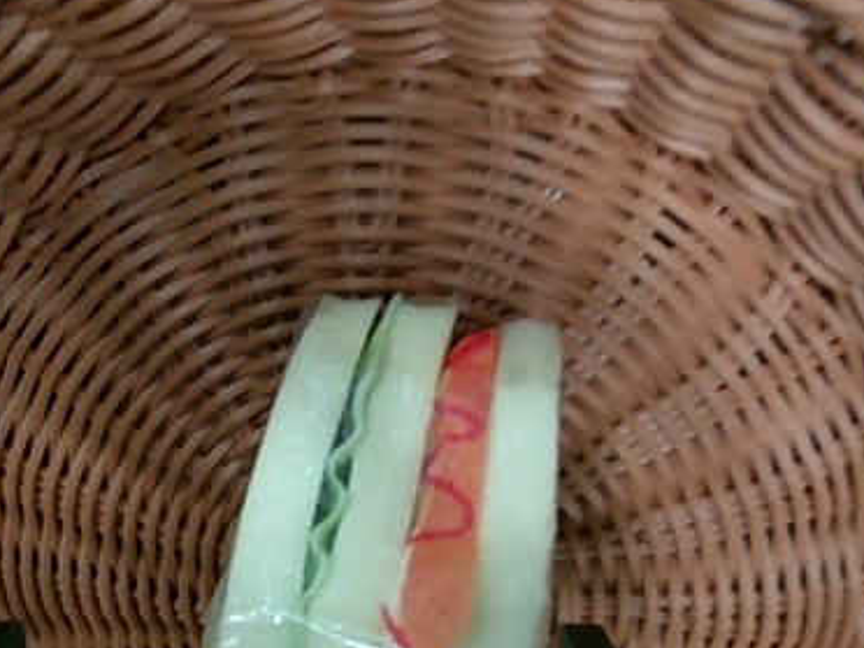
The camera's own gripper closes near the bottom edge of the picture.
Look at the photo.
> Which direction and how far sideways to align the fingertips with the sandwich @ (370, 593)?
Right 1.3 cm
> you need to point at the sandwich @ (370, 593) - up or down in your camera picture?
Up
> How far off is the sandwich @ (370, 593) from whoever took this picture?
13.9 cm
